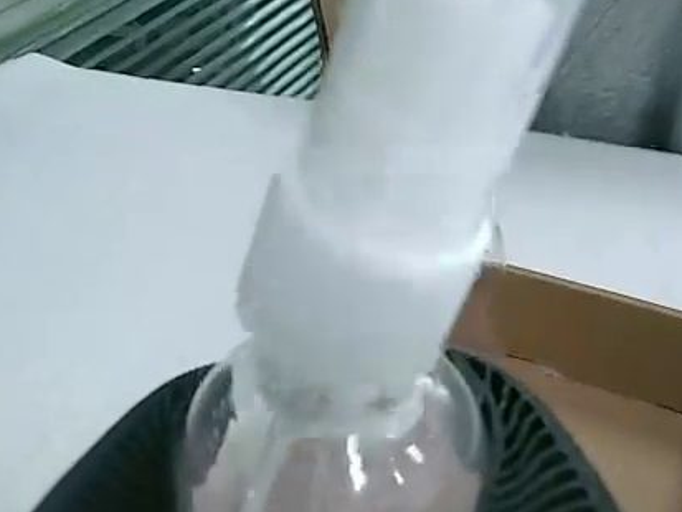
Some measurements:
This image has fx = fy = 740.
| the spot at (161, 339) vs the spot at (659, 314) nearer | The spot at (659, 314). |
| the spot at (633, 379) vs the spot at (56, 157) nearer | The spot at (633, 379). |
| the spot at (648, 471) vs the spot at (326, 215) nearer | The spot at (326, 215). |
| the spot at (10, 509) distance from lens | 32.8 cm. |
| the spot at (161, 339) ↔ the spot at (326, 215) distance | 33.6 cm. |
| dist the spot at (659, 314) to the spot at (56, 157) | 44.3 cm. |
